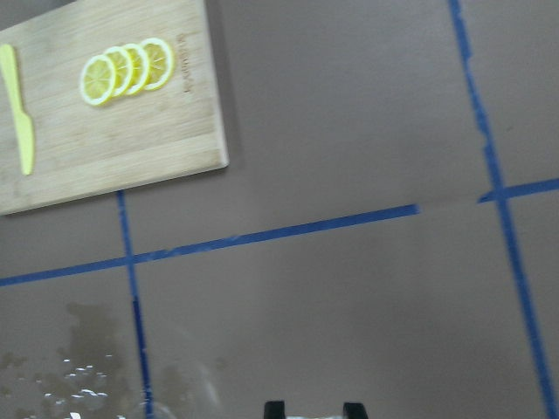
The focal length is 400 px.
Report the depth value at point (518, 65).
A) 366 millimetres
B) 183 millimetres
A)
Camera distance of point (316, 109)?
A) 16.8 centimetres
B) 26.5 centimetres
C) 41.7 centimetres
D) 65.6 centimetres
C)
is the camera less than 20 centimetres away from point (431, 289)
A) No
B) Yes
A)
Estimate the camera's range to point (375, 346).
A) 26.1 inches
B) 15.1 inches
B)
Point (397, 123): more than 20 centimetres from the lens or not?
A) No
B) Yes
B)
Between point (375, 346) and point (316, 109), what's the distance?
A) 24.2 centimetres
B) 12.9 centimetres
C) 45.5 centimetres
A)
